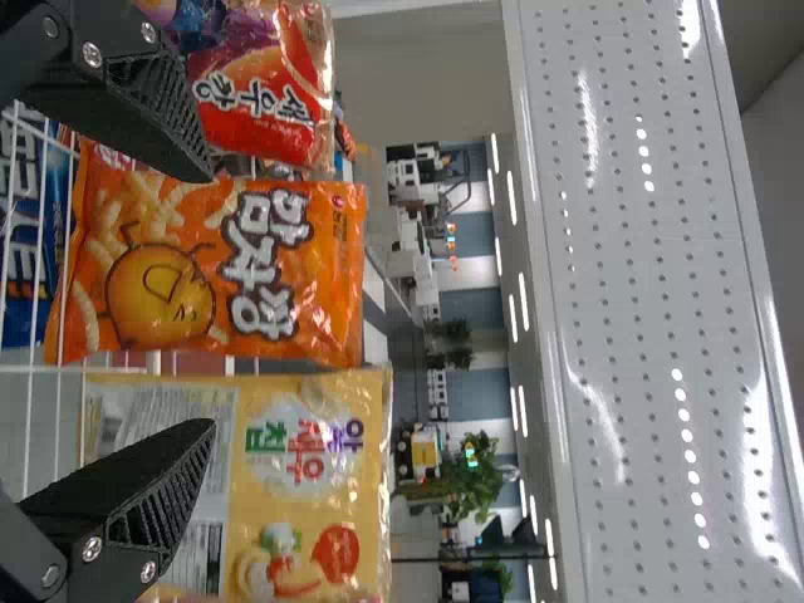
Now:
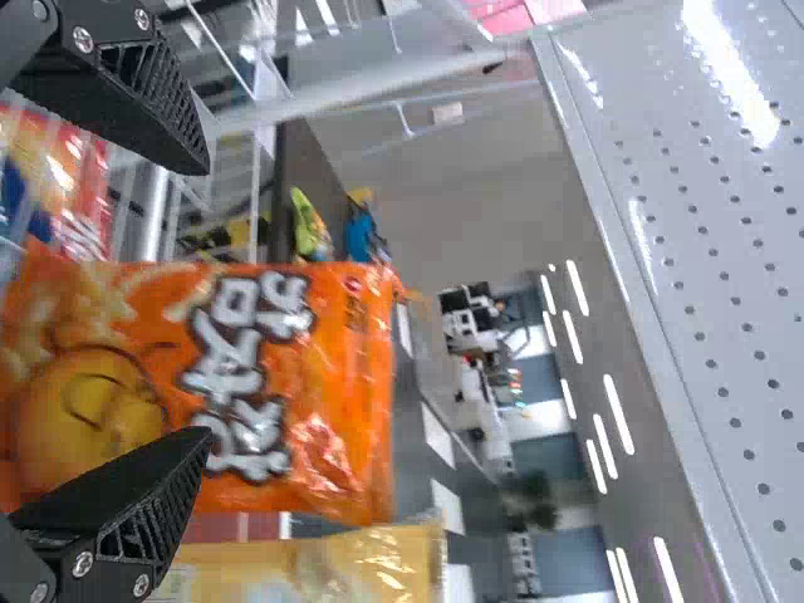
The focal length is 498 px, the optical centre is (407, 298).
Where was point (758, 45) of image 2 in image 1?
[669, 38]
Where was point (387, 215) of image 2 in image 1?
[342, 62]
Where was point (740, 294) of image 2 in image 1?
[602, 241]
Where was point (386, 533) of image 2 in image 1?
[357, 374]
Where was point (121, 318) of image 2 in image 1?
[172, 223]
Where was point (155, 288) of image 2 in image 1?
[194, 200]
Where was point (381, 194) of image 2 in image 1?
[338, 38]
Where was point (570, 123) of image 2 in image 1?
[518, 83]
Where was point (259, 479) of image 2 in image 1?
[275, 339]
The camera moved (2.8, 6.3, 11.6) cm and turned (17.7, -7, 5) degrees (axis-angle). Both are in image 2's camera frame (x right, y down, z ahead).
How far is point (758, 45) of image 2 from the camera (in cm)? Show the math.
Same point in image 1: (669, 38)
Lens distortion: small
Without the rotation = (669, 38) rotated by (-17.7, 7, -5) degrees = (700, 178)
Disparity in y = 178 - 45 = 133 px
Pixels from centre = 178 - 298 = -120 px
Depth = (focal length * move down - pixels from centre * move ahead) / disparity = (498 * 6.3 - (-120) * 11.6) / 133 = (3137.4 - (-1392)) / 133 = 4529.4 / 133 = 34.1 cm
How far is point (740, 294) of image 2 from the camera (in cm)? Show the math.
Same point in image 1: (602, 241)
Lens distortion: small
Without the rotation = (602, 241) rotated by (-17.7, 7, -5) degrees = (679, 377)
Disparity in y = 377 - 294 = 83 px
Pixels from centre = 377 - 298 = 79 px
Depth = (focal length * move down - pixels from centre * move ahead) / disparity = (498 * 6.3 - 79 * 11.6) / 83 = (3137.4 - 916.4) / 83 = 2221 / 83 = 26.8 cm
